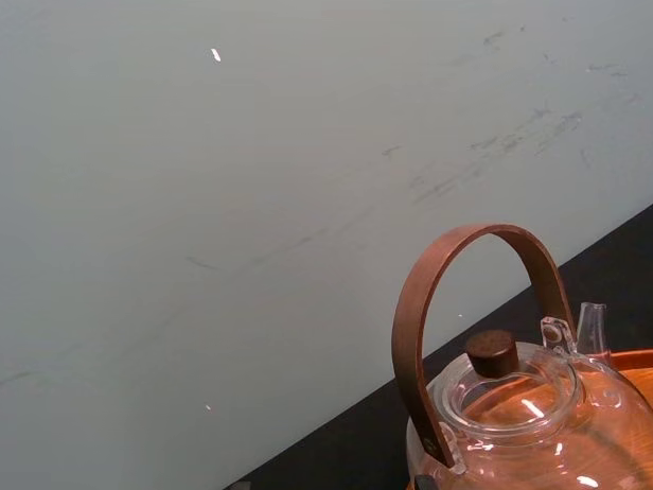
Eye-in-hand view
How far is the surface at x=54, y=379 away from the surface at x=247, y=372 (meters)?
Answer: Approx. 0.168 meters.
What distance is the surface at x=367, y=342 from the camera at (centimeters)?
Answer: Approx. 43.4 centimeters.
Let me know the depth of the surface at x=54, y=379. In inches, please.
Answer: Approx. 14.4 inches.
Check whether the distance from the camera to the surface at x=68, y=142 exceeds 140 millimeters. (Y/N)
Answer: Y.
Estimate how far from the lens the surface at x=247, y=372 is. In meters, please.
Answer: Approx. 0.408 meters.
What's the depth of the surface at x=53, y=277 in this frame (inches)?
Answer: Approx. 13.9 inches.
